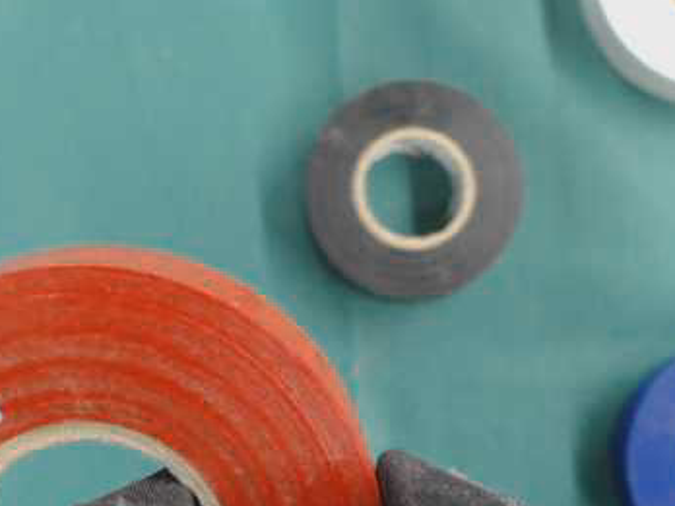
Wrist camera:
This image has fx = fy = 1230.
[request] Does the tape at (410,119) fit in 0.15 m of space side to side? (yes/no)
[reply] Yes
